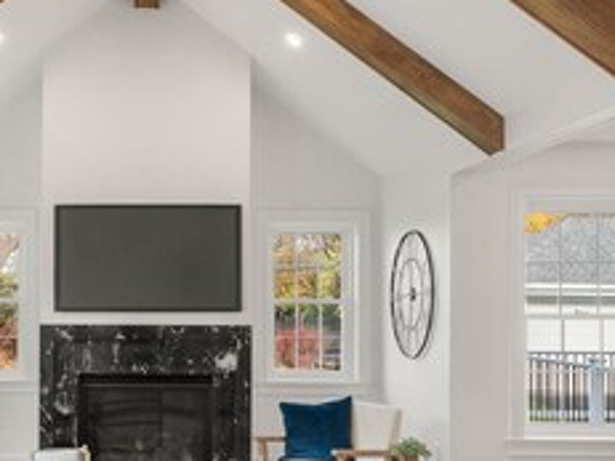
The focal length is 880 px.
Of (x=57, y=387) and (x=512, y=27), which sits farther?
(x=57, y=387)

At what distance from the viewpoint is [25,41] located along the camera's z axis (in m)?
5.95

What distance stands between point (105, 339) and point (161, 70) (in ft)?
6.52

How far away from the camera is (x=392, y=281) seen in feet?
22.1

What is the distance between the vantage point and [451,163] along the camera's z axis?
568cm

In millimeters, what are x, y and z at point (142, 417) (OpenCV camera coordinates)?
(-1192, 1345, 6143)

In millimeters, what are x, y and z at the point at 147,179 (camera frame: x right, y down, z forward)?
(-1158, -362, 6231)

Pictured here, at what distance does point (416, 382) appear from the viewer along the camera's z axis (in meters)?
6.21

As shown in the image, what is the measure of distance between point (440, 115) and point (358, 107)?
42.2 inches

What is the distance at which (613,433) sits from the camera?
584 centimetres

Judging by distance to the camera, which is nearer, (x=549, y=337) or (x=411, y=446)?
(x=411, y=446)

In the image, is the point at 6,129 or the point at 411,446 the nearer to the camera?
the point at 411,446

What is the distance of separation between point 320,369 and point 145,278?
1705mm

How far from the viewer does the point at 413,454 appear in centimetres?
487

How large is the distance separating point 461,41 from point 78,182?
2.87 m

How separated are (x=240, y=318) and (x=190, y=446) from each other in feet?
3.26

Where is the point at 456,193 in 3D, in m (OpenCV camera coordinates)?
(0.88, -0.22, 5.73)

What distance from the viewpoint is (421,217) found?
6.25 metres

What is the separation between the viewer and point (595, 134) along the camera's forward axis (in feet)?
16.4

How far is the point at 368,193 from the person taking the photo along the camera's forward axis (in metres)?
7.16

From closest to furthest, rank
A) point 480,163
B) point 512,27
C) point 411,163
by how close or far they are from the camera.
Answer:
1. point 512,27
2. point 480,163
3. point 411,163

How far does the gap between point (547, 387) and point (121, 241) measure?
2.96 m

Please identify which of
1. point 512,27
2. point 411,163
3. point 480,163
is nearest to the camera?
point 512,27
